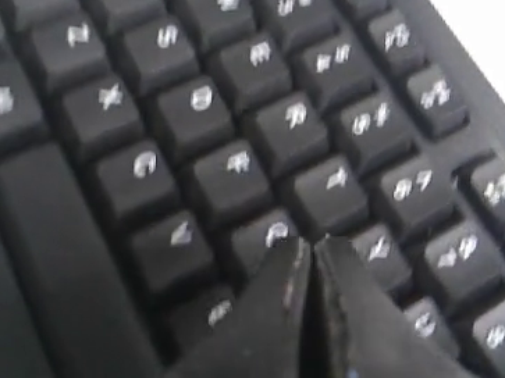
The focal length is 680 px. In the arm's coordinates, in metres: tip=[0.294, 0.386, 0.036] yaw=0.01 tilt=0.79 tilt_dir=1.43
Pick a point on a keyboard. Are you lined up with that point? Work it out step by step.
Keyboard: at (156, 61)
Spot straight below the gripper: (287, 343)
Error right in the picture ≈ -0.033 m
Error up in the picture ≈ 0.065 m
Picture right, in the arm's axes = (cos(yaw), sin(yaw)) = (cos(0.01), sin(0.01)) = (1.000, 0.010)
Picture up, in the arm's axes = (-sin(yaw), cos(yaw)) = (-0.010, 1.000)
Move = error right * picture right + error up * picture up = -0.033 * (1.000, 0.010) + 0.065 * (-0.010, 1.000) = (-0.034, 0.065) m
Target = tip + move = (0.294, 0.386) + (-0.034, 0.065) = (0.260, 0.451) m
Length of the move = sqrt((-0.034)^2 + 0.065^2) = 0.073 m
Lined up (within 0.02 m)? 0.073 >= 0.02, so no
